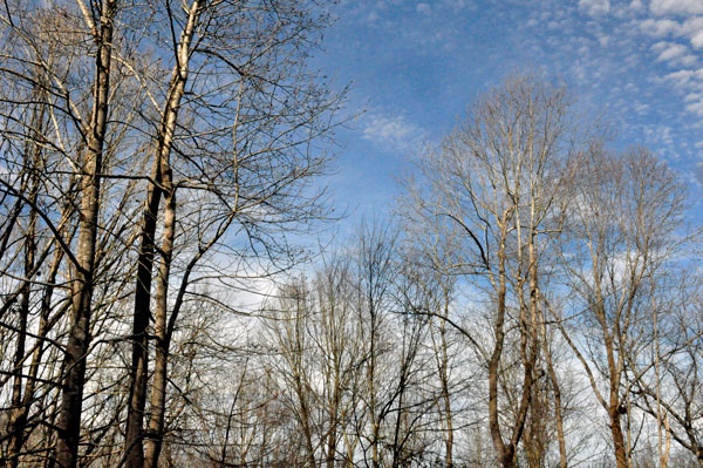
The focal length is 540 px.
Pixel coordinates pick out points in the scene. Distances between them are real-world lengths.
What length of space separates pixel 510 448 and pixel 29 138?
9370 mm

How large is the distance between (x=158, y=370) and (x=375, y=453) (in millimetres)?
5923

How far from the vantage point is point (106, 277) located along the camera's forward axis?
7391 millimetres

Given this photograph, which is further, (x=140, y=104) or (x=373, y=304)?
(x=373, y=304)

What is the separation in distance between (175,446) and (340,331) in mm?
7559

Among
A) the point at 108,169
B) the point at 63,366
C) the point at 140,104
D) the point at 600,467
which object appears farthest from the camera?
the point at 600,467

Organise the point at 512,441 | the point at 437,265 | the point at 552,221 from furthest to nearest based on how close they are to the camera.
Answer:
the point at 552,221, the point at 437,265, the point at 512,441

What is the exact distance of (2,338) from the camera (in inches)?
268

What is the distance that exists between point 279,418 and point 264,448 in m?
2.57

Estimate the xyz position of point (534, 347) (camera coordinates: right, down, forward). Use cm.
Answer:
(366, 227, 1087)

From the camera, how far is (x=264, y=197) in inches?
205

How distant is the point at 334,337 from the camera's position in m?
13.8

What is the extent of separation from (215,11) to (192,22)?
28cm

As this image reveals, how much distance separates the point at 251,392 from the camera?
15.8 meters

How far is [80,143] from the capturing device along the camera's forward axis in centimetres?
768

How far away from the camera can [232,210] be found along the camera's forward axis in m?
5.12

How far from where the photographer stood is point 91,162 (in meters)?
4.71

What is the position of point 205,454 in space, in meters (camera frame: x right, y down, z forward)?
(-1.32, 2.00, 4.94)

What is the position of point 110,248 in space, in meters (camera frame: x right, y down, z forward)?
(-3.30, 0.19, 7.46)

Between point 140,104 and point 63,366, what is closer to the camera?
point 63,366

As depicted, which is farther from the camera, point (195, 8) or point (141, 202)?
point (141, 202)

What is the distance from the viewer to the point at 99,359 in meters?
8.20

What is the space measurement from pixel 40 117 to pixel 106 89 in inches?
131
